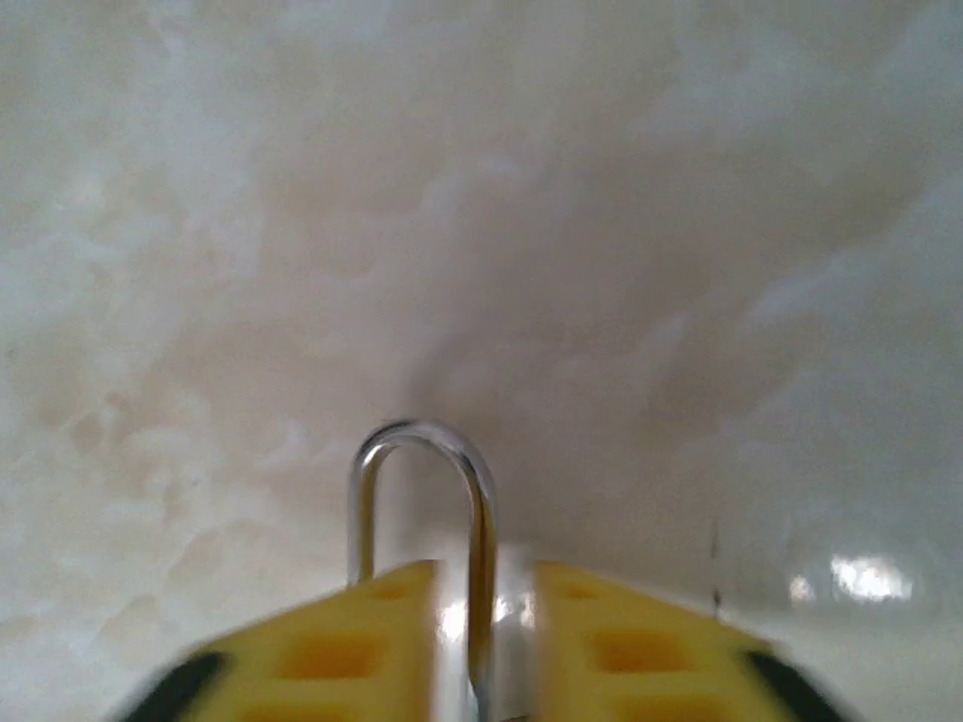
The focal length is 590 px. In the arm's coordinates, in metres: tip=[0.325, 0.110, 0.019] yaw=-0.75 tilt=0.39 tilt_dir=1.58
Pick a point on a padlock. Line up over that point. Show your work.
Padlock: at (426, 436)
Spot straight below the gripper: (500, 562)
Error right in the picture ~ -0.013 m
Error up in the picture ~ 0.022 m
Picture right, in the arm's axes = (cos(yaw), sin(yaw)) = (cos(-0.75), sin(-0.75)) = (0.732, -0.682)
Picture up, in the arm's axes = (-sin(yaw), cos(yaw)) = (0.682, 0.732)
Move = error right * picture right + error up * picture up = -0.013 * (0.732, -0.682) + 0.022 * (0.682, 0.732) = (0.005, 0.025) m
Target = tip + move = (0.325, 0.110) + (0.005, 0.025) = (0.330, 0.135) m
Distance to move = sqrt(0.005**2 + 0.025**2) = 0.025 m
Already lined up (within 0.02 m)? 0.025 >= 0.02, so no
